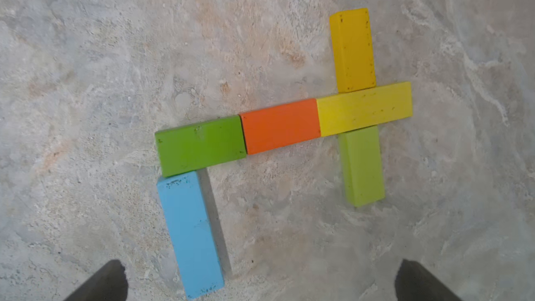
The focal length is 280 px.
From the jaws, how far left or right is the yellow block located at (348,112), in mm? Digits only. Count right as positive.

+71

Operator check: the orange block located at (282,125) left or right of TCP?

right

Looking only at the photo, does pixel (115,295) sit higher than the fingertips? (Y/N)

N

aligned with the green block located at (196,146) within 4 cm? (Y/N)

N

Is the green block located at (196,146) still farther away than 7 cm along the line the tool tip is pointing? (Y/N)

Y

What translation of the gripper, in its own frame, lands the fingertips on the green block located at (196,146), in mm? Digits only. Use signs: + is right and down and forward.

(-48, +22, +107)

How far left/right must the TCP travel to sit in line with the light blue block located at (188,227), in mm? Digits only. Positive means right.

-54

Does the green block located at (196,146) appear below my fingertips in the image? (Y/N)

N

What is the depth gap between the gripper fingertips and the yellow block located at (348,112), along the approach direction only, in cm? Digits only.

14.6

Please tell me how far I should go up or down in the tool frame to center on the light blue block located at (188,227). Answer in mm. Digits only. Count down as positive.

+72

